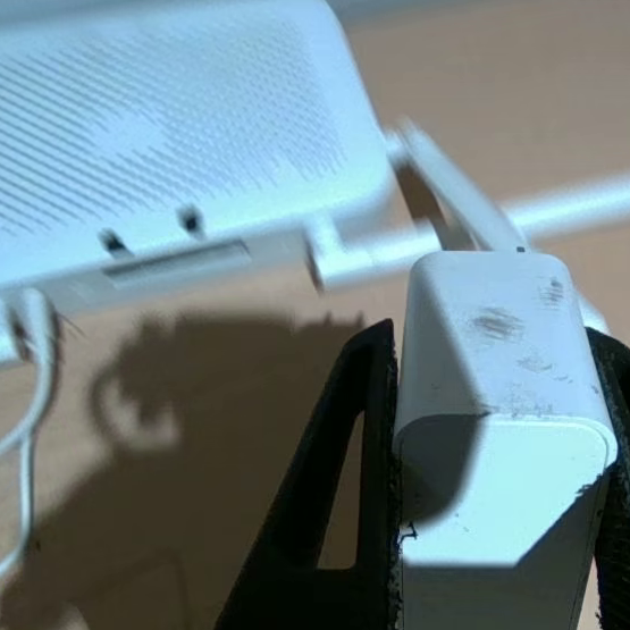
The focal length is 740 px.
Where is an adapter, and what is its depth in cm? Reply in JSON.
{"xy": [496, 463], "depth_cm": 9.7}
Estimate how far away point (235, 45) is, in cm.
29.2
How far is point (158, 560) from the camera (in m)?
0.282
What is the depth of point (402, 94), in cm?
35.5
